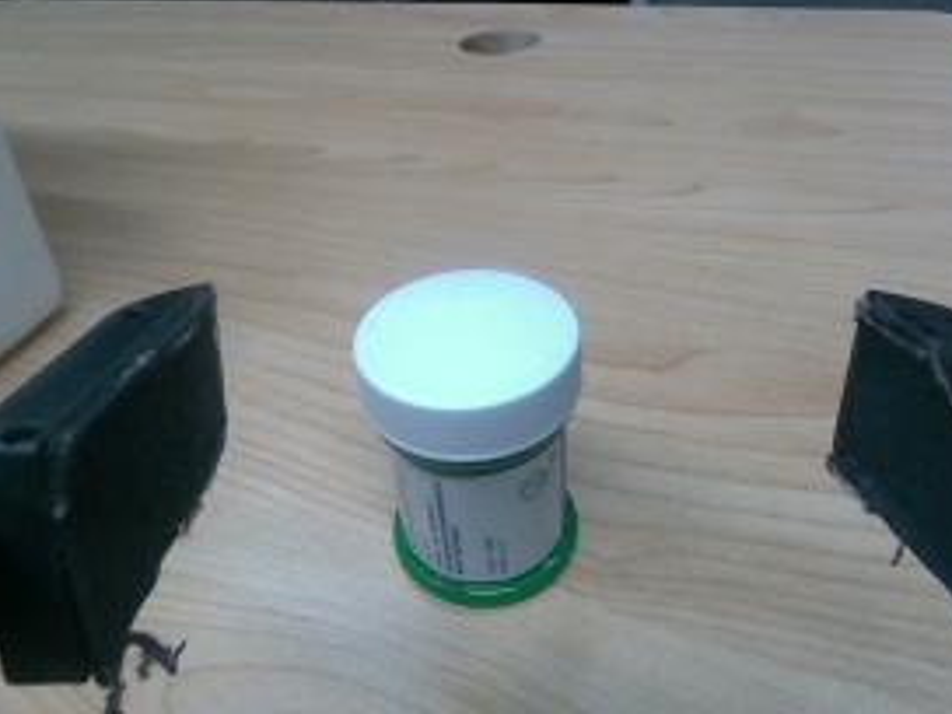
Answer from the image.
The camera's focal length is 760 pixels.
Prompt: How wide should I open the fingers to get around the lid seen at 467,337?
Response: 3.7 centimetres

